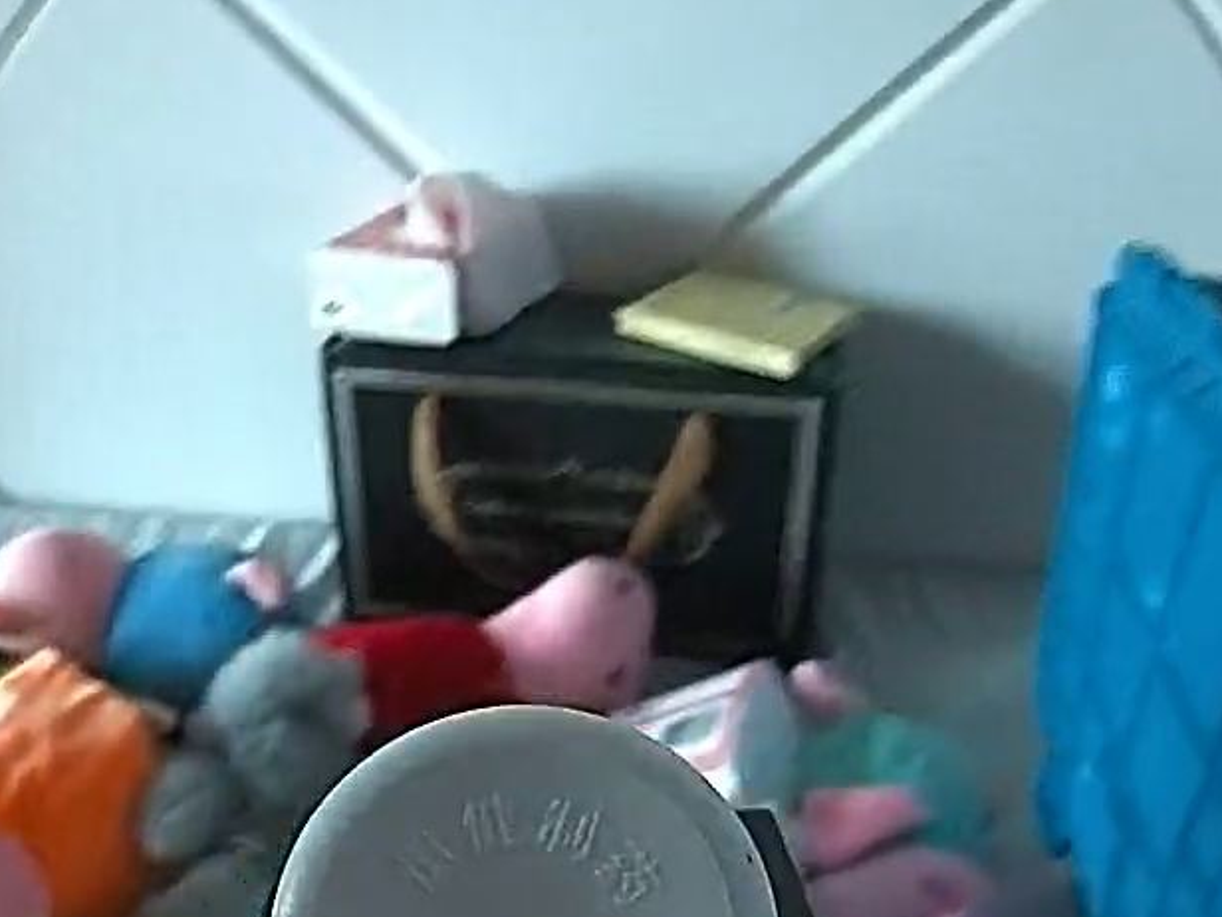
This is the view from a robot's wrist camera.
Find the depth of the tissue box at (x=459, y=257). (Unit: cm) In this image, the depth of the tissue box at (x=459, y=257) is roughly 62.0 centimetres.
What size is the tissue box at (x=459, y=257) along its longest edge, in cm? The estimated length of the tissue box at (x=459, y=257) is 13.6 centimetres.
